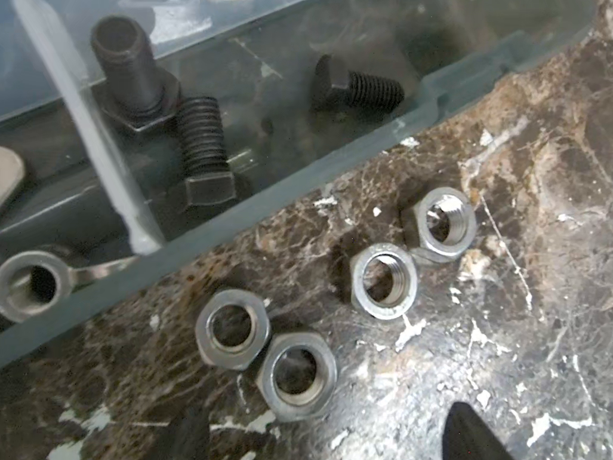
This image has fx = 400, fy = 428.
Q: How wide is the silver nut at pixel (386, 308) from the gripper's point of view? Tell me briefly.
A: Around 2.3 centimetres, I'd say.
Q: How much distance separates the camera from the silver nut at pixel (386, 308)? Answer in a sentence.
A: It's roughly 13.2 centimetres from the lens.
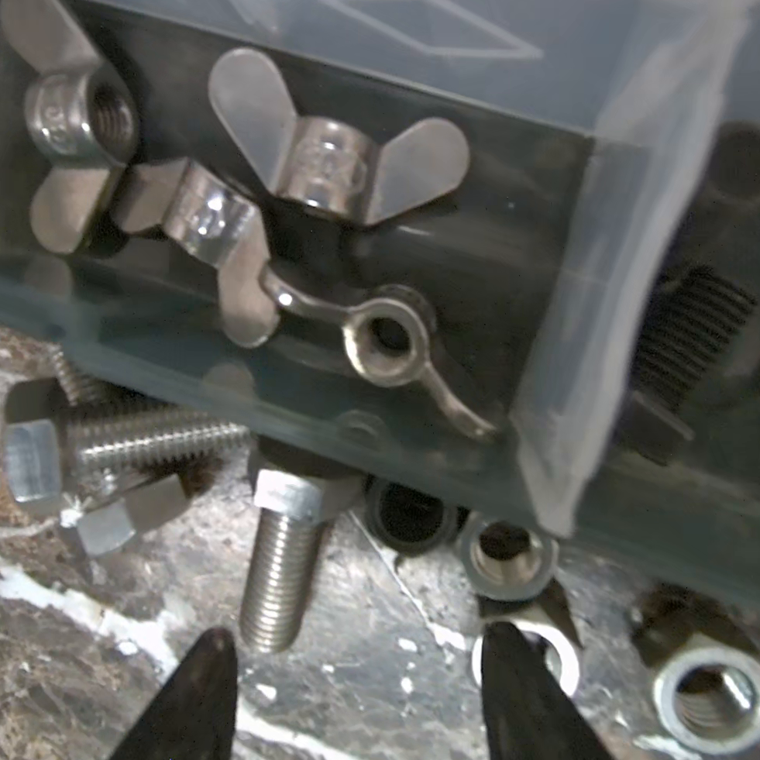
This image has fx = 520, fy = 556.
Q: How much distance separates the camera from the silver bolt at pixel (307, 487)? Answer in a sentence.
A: It's roughly 10.9 centimetres from the lens.
